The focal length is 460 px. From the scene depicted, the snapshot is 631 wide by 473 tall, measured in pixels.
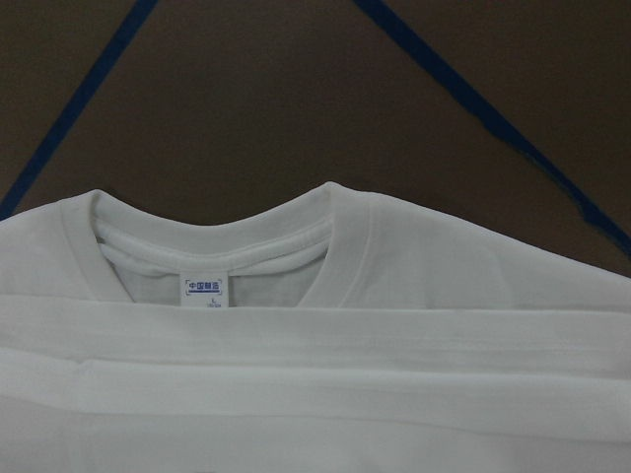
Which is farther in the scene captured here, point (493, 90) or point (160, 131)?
point (160, 131)

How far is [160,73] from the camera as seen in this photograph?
263 millimetres

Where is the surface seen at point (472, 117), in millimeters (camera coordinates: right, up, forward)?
(81, 61, 237)

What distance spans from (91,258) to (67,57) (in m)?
0.12

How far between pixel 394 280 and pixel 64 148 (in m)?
0.22

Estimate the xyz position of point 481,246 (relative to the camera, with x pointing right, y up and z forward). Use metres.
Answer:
(0.088, -0.006, 0.244)

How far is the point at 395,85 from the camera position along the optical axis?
24.2 centimetres

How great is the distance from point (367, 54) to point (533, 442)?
22.7 centimetres

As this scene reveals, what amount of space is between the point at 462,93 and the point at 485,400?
0.540 ft

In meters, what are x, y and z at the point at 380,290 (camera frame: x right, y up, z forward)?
(0.036, -0.031, 0.258)

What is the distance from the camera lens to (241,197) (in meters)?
0.27

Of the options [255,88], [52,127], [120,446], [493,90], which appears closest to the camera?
[493,90]

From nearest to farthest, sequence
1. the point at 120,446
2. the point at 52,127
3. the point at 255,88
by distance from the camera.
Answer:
the point at 255,88 < the point at 52,127 < the point at 120,446

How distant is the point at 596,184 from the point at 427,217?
0.280ft

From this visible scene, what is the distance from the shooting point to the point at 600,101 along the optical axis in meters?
0.23

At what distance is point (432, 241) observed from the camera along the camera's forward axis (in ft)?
0.82

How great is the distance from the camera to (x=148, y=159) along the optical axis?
27.2 cm

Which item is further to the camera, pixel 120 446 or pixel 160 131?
pixel 120 446

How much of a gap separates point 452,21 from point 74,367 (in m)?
0.31

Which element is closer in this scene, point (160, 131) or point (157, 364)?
point (160, 131)

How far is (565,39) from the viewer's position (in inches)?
8.78

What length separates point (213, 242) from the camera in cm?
27.4

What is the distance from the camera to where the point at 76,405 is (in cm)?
30.3
